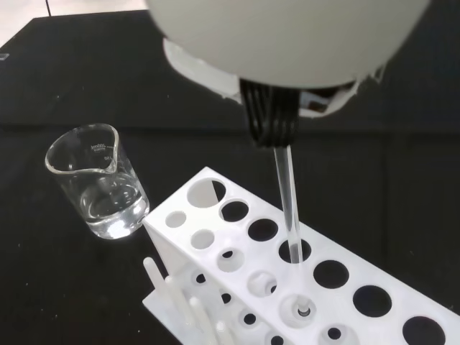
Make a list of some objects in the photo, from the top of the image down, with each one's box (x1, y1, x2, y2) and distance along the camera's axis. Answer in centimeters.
1. glass beaker: [45, 124, 150, 239], 44.6 cm
2. white test tube rack: [143, 167, 460, 345], 30.4 cm

